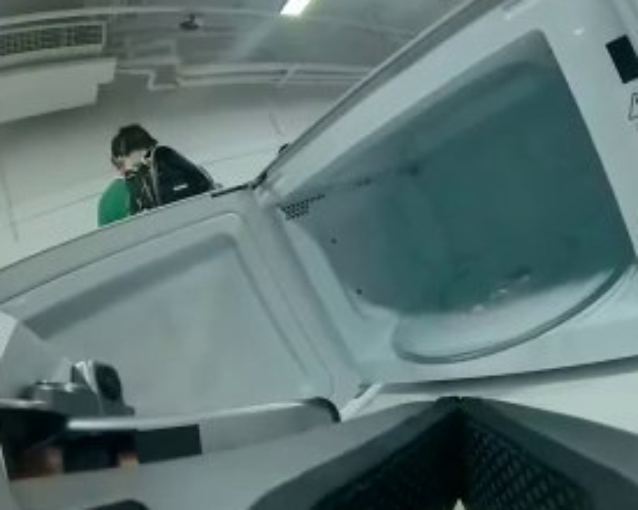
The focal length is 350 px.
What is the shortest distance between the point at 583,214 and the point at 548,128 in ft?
0.388

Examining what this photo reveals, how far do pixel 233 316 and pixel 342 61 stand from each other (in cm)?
423.3

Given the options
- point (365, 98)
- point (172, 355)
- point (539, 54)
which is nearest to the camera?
point (539, 54)

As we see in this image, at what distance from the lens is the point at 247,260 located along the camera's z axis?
334mm

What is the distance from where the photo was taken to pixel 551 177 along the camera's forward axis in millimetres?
359

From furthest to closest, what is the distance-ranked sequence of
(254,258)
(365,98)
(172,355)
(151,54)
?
(151,54) → (254,258) → (172,355) → (365,98)

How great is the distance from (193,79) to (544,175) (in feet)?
11.286

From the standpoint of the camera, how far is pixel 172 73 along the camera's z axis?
294.6 centimetres

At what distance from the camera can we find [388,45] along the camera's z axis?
4299mm

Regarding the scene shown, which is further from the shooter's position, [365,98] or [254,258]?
[254,258]

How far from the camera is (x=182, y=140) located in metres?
3.153

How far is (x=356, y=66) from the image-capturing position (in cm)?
395.4

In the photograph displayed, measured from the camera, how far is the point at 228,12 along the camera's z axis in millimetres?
2736

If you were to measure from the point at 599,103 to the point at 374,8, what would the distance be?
468.6cm

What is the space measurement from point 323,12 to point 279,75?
3.118ft

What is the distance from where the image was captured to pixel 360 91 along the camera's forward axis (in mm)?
231

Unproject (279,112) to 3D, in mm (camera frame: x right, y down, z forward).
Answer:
(-475, -1486, 3718)

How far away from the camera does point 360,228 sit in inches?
16.85

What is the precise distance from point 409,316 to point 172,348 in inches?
9.43

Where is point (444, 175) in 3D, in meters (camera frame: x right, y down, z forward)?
(0.175, -0.117, 0.476)

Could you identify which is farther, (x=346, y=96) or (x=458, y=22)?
(x=346, y=96)

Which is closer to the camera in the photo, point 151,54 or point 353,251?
point 353,251

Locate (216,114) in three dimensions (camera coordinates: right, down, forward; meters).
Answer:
(-1.022, -1.293, 3.368)
